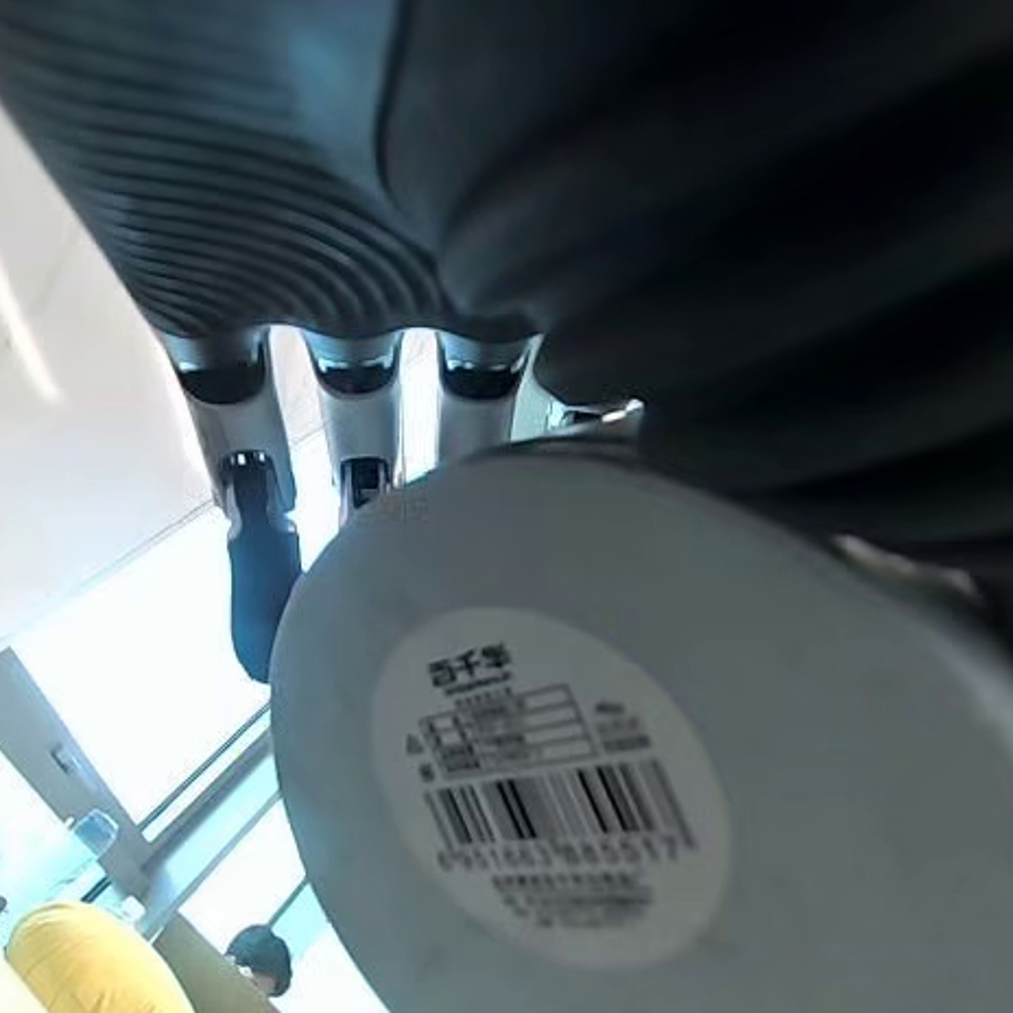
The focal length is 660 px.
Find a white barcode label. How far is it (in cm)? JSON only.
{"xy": [549, 760], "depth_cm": 8.2}
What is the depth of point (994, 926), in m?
0.062
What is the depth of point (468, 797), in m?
0.088
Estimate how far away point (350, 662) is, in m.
0.090
